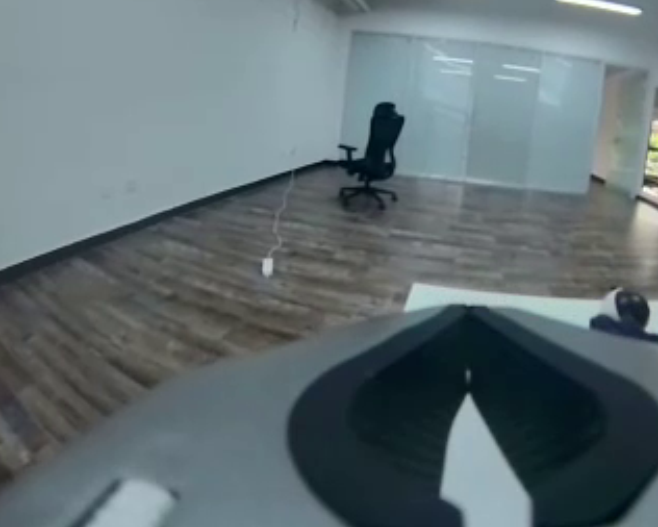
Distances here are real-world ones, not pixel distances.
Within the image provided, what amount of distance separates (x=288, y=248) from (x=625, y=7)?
14.093ft

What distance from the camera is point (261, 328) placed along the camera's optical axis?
1667 millimetres

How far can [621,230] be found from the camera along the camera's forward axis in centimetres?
232.4

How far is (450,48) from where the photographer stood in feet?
11.46

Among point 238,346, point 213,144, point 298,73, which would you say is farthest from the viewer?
point 298,73

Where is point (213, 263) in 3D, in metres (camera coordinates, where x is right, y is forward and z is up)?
(-0.735, 2.172, -0.020)

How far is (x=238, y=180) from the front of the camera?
3373 mm

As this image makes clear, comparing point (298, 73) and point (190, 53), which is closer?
point (190, 53)

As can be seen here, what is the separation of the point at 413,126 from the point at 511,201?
72.40 inches

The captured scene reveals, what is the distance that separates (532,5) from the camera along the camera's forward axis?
2.72m

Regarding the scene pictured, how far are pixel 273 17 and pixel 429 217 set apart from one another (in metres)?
2.71

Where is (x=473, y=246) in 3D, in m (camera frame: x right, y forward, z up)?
(1.105, 2.328, 0.088)

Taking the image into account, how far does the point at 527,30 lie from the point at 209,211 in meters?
4.58

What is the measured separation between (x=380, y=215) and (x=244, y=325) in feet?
5.67

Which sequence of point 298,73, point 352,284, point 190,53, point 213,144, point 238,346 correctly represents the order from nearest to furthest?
point 238,346 < point 352,284 < point 190,53 < point 213,144 < point 298,73

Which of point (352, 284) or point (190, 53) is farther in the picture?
point (190, 53)

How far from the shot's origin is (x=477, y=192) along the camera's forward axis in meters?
3.67

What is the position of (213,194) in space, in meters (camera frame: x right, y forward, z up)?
(-1.118, 3.125, 0.597)

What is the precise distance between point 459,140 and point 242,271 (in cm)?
347.8

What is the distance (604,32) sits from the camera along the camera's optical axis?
7.915 feet

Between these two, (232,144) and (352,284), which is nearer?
(352,284)

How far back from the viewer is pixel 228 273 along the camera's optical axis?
207.7 cm

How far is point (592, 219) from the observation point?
262.4 cm
